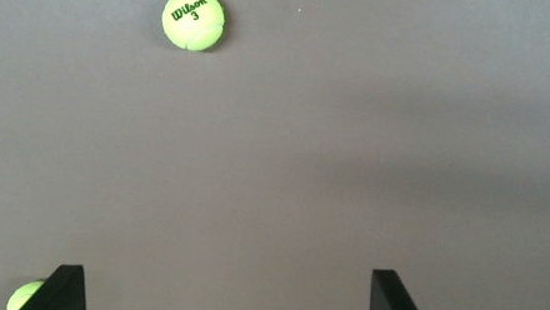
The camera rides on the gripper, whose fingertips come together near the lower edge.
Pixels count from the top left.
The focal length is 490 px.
(1) Lateral shift needed to align the end effector with the tennis ball at (x=193, y=20) in centimeters? Answer in a sentence.
Solution: It comes to 6.1 centimetres to the left.
(2) how far forward along the tool axis is the tennis ball at (x=193, y=20) relative to the finger tips
In centimeters, please. Tell me briefly.
Solution: Around 37.0 centimetres forward.
